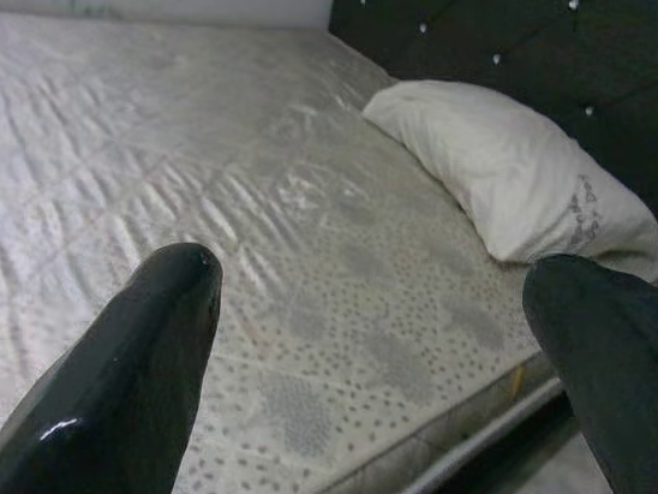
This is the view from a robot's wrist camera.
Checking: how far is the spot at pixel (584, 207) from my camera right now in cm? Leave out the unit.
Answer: 84
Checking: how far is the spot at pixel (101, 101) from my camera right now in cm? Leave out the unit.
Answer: 93
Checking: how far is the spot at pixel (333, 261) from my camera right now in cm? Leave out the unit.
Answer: 72
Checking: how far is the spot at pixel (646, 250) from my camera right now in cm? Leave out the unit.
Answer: 96
